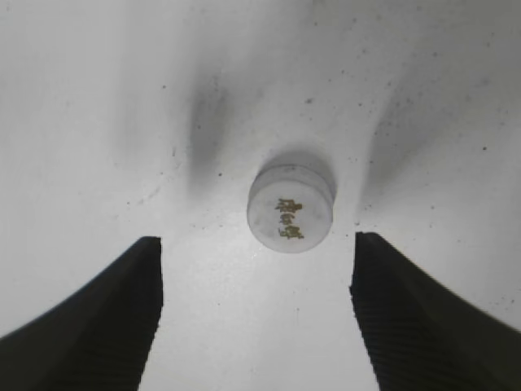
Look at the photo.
The white cap lies ahead of the gripper tips, along the gripper axis, by 14mm.
The lateral and vertical move bringing the gripper in line with the white cap is 11mm to the right and 12mm up.
